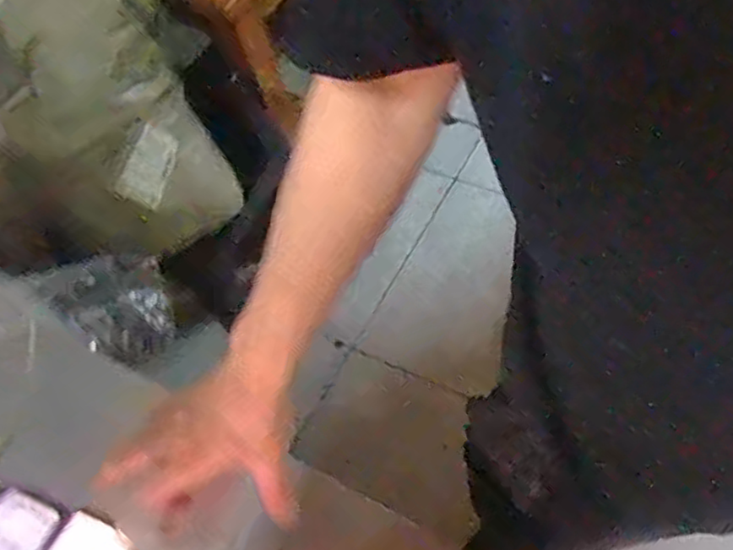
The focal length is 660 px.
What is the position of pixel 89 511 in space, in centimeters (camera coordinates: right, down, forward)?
(-26.3, 23.2, 68.9)

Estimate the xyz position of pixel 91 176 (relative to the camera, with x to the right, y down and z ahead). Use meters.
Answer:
(-0.417, -0.152, 1.119)

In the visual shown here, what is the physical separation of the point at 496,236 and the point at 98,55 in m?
0.806

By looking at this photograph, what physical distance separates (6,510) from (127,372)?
1.043 ft

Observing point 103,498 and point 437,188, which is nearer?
point 437,188

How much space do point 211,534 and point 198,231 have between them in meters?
0.759

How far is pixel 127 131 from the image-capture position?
1.157 m

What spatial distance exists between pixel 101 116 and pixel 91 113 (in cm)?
1.9

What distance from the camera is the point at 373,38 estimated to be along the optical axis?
0.420 meters

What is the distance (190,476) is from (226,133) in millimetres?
905

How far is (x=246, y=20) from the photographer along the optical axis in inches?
50.20

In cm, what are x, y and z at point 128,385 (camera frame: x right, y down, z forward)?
(-33.5, 16.3, 102.2)

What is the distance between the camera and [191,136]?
125.7cm

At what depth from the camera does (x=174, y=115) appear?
4.015 ft

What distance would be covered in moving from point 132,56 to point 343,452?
838mm

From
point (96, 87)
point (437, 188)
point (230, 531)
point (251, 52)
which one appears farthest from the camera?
point (251, 52)

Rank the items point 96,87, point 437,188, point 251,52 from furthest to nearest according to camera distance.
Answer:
point 251,52, point 96,87, point 437,188

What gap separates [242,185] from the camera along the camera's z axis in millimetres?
1359

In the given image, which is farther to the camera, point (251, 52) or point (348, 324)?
point (251, 52)

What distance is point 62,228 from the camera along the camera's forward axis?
1092 mm

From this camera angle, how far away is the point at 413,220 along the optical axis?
521 mm

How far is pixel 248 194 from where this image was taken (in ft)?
4.483

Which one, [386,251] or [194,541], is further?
[194,541]
